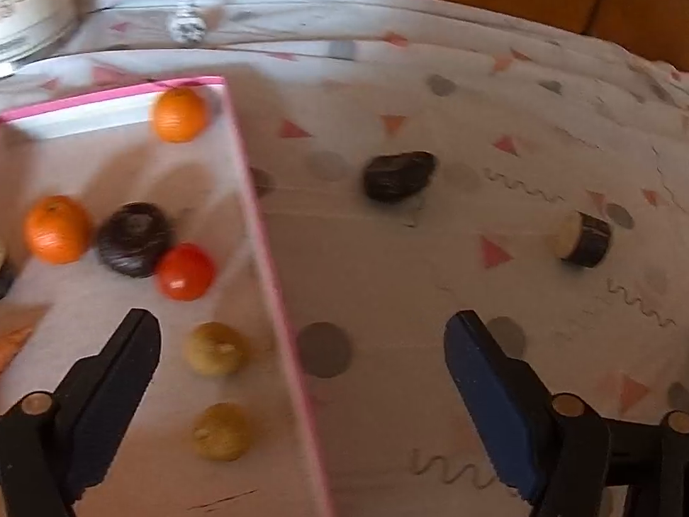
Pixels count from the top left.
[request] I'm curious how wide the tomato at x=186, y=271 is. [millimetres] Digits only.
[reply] 28
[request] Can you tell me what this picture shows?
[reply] A two-fingered gripper is held above a patterned cloth, with a pink-edged tray of small fruit and vegetable-like items on the left and two dark items lying on the cloth to the right.
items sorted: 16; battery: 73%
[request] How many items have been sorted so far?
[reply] 16 items
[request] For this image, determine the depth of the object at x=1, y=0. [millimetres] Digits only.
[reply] 322
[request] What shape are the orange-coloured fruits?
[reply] They are round.
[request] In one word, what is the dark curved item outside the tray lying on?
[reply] Cloth
